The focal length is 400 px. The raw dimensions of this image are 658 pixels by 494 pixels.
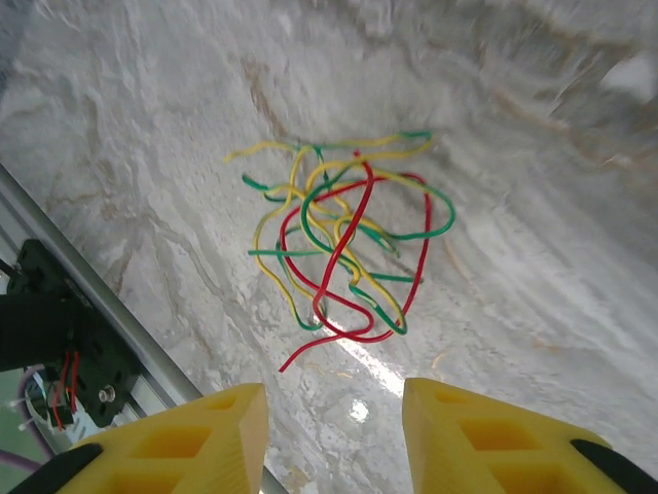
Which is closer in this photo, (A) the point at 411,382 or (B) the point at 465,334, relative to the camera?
(A) the point at 411,382

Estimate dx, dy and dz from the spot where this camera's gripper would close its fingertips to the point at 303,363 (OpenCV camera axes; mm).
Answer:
(-18, 37, 157)

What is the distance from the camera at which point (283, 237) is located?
260 mm

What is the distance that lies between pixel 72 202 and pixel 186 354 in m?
0.197

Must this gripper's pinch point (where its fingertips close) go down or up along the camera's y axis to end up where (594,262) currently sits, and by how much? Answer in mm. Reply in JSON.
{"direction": "up", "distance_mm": 28}

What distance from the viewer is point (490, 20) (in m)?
0.205

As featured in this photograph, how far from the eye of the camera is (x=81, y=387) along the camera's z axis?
34.3 cm

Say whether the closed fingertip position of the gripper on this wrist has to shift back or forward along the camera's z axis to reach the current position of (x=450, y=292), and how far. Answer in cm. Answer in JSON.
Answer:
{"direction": "forward", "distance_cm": 11.7}

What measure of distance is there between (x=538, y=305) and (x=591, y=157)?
0.237ft

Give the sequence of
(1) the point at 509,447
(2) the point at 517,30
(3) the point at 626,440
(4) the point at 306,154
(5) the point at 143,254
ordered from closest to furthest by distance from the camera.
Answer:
(1) the point at 509,447 < (3) the point at 626,440 < (2) the point at 517,30 < (4) the point at 306,154 < (5) the point at 143,254

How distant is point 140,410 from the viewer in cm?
32.3

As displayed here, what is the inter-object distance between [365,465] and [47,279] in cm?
33.2

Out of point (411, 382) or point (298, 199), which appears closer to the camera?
point (411, 382)

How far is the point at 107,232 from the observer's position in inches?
13.68

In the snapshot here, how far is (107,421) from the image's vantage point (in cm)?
32.7

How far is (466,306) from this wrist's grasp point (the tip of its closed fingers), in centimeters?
13.3

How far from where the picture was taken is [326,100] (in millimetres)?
249

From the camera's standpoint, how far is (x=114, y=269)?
34.1 centimetres

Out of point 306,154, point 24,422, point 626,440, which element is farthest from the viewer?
point 24,422

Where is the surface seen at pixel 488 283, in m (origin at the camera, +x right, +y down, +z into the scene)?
(0.080, 0.018, 0.202)

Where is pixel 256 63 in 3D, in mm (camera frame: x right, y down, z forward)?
(-51, -127, 276)

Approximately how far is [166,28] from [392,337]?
298mm

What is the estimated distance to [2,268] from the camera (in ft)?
1.250

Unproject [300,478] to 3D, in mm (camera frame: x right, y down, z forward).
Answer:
(-19, 144, 249)

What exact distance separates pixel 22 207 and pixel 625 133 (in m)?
0.514

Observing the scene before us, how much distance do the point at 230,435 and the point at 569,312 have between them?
0.174 metres
